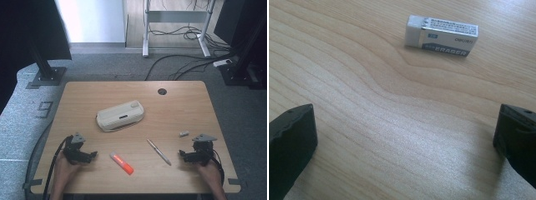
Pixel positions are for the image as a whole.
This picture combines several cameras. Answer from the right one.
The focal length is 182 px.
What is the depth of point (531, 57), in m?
0.12
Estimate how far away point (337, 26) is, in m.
0.14
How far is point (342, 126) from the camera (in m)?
0.10
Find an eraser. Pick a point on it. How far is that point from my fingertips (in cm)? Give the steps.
Where the fingertips would meet: pixel (402, 113), depth ~ 11.2 cm
Eraser: pixel (442, 36), depth ~ 11.0 cm
Forward = object depth - fingertip depth = 11.0 - 11.2 = -0.2 cm
Right of the fingertips ~ 2.4 cm
Down from the fingertips ~ -4.8 cm
Distance = sqrt(forward**2 + right**2 + down**2) = sqrt((-0.2)**2 + 2.4**2 + (-4.8)**2) = 5.4 cm
